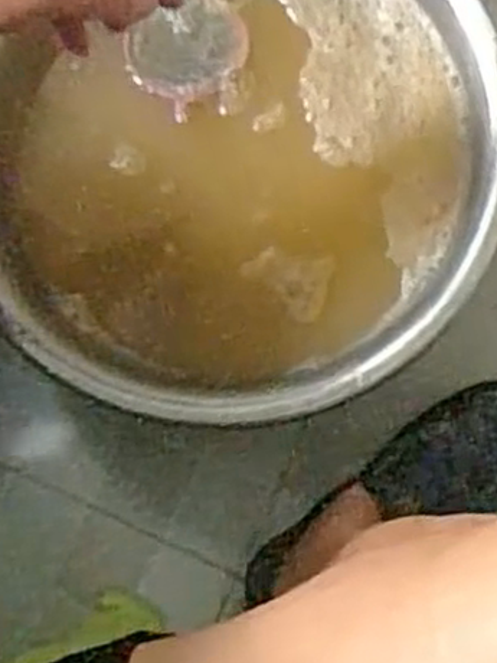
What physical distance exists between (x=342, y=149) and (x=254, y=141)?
0.254 feet

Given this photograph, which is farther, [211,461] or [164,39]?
[211,461]

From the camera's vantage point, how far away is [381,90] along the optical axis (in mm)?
817

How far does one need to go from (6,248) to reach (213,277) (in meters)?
0.18

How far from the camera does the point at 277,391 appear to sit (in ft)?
2.55

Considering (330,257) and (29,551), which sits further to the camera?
(29,551)

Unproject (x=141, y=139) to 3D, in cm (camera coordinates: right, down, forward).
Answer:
(-9.3, -16.7, 86.5)

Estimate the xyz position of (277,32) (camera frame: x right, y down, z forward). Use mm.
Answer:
(23, -257, 835)

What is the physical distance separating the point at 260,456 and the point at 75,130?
334 millimetres

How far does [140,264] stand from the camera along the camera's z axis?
85.5 centimetres

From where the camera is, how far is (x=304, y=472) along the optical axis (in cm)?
93.3

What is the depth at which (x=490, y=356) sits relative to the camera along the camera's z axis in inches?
35.15

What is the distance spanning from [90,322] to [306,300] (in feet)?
0.60

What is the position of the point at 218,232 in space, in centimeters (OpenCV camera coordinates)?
(-2.5, -8.4, 84.4)

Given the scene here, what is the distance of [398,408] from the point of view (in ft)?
3.00

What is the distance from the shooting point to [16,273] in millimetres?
863

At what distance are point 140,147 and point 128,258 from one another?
9.7 cm

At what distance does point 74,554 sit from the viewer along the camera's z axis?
0.96 metres

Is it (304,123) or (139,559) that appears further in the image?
(139,559)

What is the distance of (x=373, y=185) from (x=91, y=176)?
0.24 m

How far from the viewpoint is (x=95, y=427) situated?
3.115 feet
